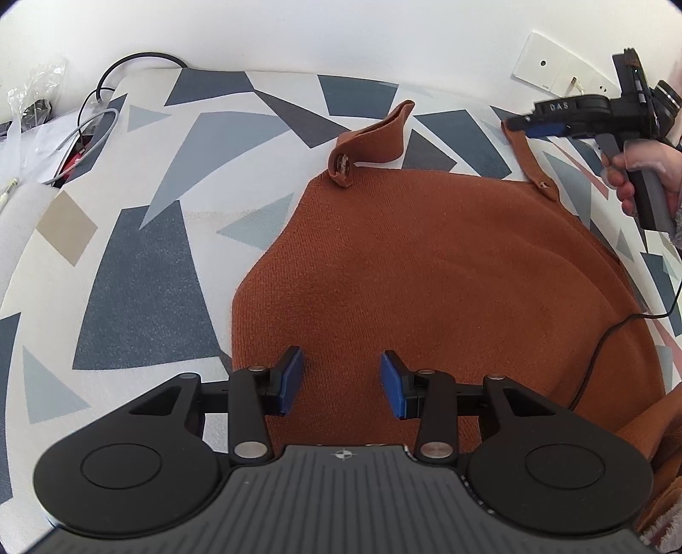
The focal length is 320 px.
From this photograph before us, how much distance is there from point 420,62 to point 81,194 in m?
0.44

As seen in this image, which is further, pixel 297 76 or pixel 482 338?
pixel 297 76

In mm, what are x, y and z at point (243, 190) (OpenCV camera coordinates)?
(-76, -71, 230)

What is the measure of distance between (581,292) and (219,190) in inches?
12.14

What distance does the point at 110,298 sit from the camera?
174mm

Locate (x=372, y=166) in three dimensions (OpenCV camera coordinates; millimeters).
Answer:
(26, -100, 262)

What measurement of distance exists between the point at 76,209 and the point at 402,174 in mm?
293

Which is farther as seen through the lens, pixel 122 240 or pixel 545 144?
pixel 545 144

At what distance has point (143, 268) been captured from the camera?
0.19 meters

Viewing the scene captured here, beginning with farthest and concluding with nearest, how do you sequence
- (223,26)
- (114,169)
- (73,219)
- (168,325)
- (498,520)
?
(223,26)
(114,169)
(73,219)
(168,325)
(498,520)

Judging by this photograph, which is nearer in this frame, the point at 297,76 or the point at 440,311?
the point at 440,311

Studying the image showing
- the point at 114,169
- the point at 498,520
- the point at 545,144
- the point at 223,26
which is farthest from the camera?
the point at 545,144

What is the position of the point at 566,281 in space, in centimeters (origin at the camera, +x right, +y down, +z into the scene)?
(19.0, -0.1, 22.1)

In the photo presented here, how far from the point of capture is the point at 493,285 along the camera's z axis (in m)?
0.21

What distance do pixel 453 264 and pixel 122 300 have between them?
0.23 m

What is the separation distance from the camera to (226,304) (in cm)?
18.2

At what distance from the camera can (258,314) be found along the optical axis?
17.3 centimetres

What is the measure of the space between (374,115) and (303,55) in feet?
0.47

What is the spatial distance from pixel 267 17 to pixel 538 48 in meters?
0.40

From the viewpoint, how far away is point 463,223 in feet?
0.78

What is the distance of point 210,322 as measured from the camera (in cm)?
17.5

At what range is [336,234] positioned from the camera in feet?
0.69

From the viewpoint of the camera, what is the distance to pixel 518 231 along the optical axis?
0.25 meters
